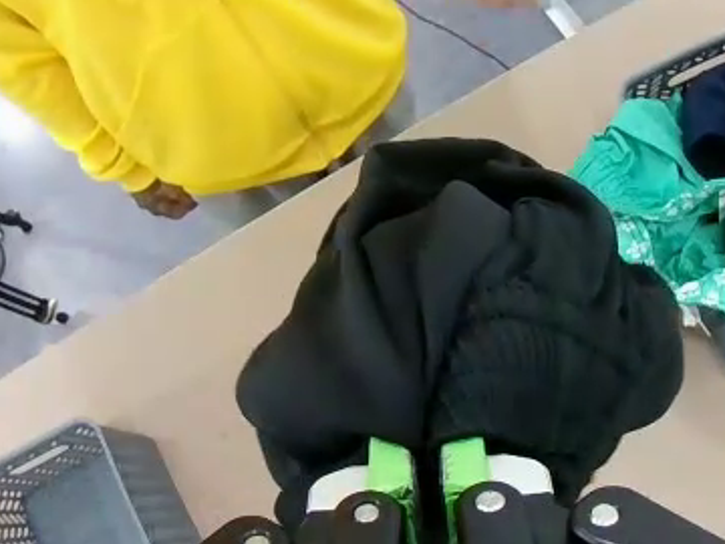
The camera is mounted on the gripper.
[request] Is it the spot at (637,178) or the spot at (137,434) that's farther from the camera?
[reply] the spot at (137,434)
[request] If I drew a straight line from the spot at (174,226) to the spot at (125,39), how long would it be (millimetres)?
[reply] 1184mm
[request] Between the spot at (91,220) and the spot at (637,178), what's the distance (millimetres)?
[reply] 1591mm
